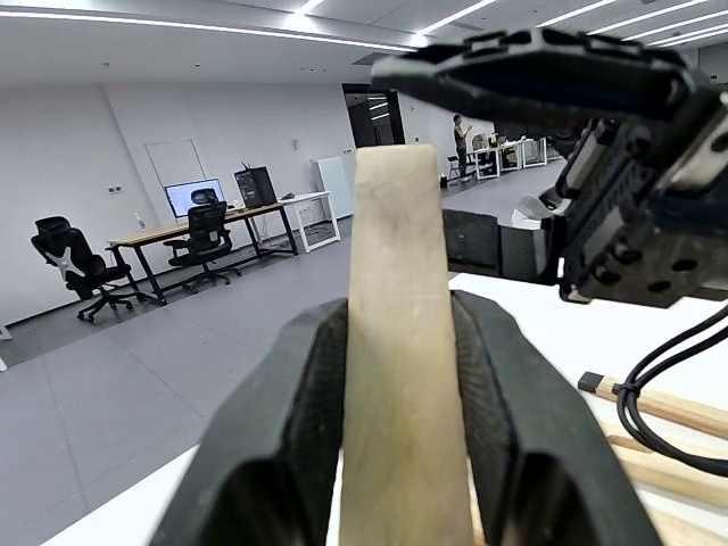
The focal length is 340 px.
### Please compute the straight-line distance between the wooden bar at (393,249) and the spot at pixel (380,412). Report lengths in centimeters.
4.3 centimeters

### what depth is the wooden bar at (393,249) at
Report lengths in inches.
3.8 inches

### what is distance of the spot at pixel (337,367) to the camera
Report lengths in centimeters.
7.9 centimeters

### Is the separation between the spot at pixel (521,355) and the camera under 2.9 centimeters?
No

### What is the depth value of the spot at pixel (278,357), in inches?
2.6 inches

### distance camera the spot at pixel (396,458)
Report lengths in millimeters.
76 millimeters

